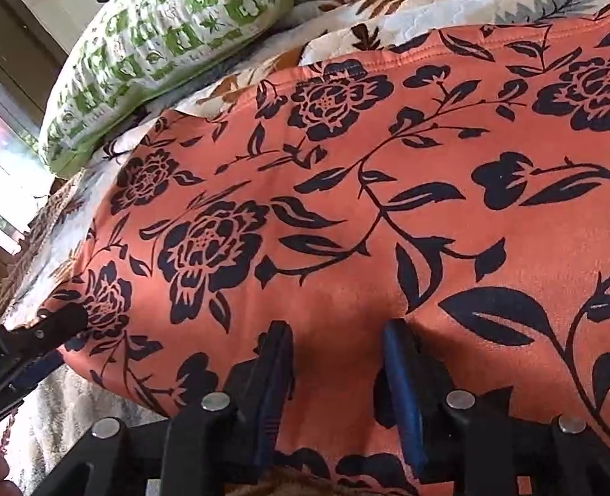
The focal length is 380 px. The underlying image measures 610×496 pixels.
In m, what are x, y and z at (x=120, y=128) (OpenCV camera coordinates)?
(-0.314, -0.195, 0.549)

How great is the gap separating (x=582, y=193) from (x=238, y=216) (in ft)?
0.516

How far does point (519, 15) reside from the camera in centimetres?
22.5

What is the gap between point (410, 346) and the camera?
0.097 metres

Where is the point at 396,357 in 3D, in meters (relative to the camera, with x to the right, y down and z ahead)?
(0.024, 0.029, 0.094)

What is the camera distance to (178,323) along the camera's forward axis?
0.170 metres

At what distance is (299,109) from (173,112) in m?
0.169

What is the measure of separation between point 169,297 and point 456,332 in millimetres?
143

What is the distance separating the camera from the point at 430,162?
0.150 metres

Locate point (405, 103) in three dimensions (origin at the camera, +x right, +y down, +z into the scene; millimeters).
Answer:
(58, -85, 202)

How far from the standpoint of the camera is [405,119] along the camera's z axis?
7.47 inches

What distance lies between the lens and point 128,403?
202 millimetres

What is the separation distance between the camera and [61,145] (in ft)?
1.704

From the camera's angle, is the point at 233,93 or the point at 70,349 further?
the point at 233,93

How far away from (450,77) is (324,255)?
0.137 m

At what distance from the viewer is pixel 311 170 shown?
0.199 meters

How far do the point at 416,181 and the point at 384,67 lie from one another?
12.5cm

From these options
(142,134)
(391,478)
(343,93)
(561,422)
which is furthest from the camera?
(142,134)

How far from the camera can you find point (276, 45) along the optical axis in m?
0.428

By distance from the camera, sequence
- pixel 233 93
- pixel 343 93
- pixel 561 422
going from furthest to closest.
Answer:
pixel 233 93 → pixel 343 93 → pixel 561 422

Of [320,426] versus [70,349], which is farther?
[70,349]

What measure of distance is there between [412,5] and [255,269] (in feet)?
1.085

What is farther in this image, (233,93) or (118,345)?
(233,93)
